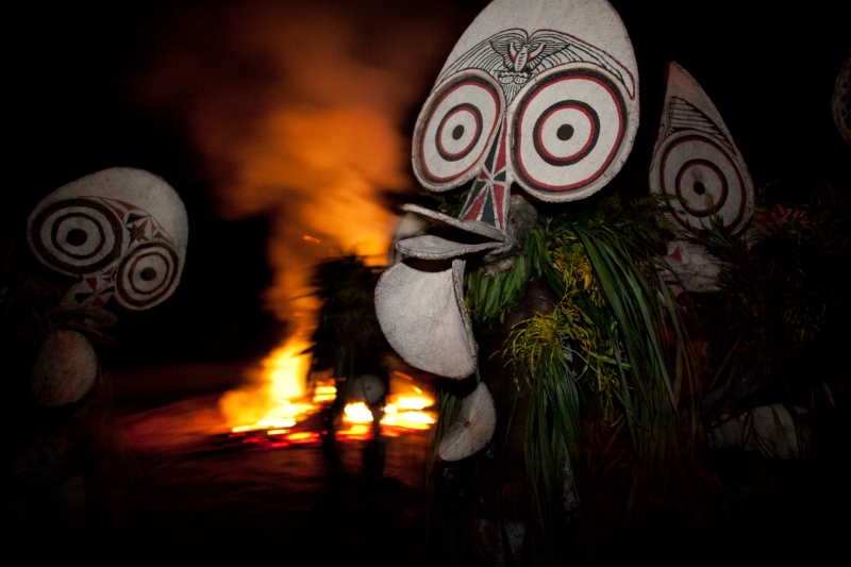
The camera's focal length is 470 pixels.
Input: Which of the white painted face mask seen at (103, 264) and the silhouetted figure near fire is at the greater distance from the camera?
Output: The silhouetted figure near fire
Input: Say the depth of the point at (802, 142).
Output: 2.79 m
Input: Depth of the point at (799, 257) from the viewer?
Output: 2.18 m
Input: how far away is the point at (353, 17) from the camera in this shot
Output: 2.98 m
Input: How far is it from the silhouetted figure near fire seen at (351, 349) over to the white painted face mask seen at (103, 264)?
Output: 1.62 m
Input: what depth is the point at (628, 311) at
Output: 1.76 m
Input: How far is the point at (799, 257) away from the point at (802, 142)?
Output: 1.07 m
